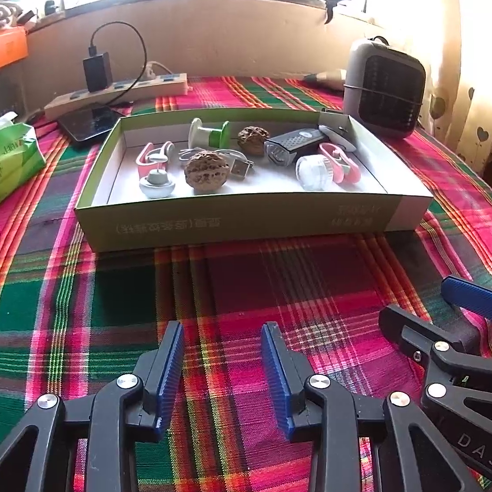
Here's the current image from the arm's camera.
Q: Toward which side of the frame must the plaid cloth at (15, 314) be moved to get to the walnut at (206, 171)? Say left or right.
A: Right
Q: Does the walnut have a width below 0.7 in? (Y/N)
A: N
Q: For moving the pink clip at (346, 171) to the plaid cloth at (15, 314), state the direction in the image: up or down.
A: Down
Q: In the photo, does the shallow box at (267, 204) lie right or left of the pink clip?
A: Left
